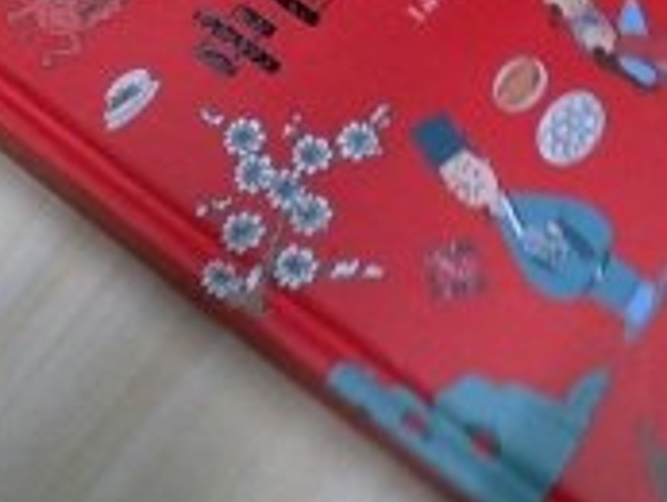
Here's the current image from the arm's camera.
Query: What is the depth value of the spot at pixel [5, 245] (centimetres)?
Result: Roughly 13.8cm
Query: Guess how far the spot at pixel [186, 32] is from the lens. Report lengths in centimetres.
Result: Roughly 14.9cm
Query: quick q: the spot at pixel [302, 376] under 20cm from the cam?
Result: Yes
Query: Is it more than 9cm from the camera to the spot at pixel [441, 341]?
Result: Yes
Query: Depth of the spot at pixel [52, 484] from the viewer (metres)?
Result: Roughly 0.123m
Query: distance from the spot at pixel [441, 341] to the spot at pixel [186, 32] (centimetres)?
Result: Roughly 7.0cm
